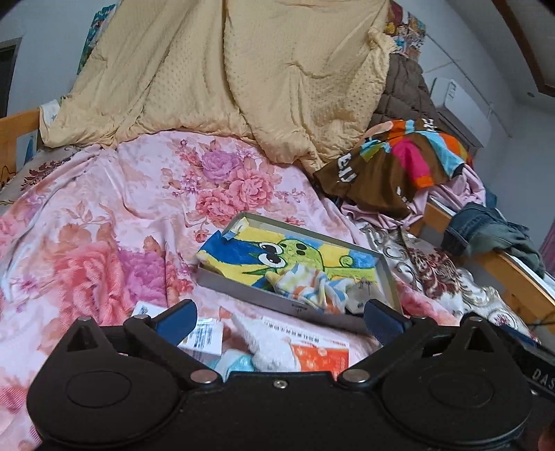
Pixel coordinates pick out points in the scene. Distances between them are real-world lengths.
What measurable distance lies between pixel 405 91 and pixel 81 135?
106.1 centimetres

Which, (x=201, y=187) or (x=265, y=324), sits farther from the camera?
(x=201, y=187)

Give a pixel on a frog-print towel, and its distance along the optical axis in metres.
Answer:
(287, 250), 0.544 metres

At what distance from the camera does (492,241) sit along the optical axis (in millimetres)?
448

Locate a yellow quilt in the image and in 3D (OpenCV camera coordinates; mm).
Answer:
[242,69], at (-138, -618, 796)

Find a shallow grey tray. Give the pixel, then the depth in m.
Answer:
[242,290], 0.372 m

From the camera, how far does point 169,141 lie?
0.65 meters

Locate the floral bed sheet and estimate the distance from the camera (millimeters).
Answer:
(104, 226), 295 millimeters

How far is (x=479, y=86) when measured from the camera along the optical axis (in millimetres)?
1431

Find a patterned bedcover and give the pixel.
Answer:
[433, 267]

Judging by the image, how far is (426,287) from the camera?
0.48 m

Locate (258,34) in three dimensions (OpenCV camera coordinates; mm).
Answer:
(-91, -824, 804)

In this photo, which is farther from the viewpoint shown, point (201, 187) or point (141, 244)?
point (201, 187)

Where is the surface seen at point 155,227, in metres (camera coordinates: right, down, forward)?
(-0.226, -0.022, 0.432)

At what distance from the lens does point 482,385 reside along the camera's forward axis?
0.05 m

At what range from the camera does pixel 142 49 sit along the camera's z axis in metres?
0.67

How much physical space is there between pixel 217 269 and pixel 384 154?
589 millimetres

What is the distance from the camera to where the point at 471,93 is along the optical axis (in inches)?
57.00

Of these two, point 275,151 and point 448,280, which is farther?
point 275,151

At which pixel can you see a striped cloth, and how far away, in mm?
(312,284), 394 mm

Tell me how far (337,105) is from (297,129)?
0.17 meters

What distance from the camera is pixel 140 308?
0.26 metres

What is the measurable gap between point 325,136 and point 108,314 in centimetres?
81.4
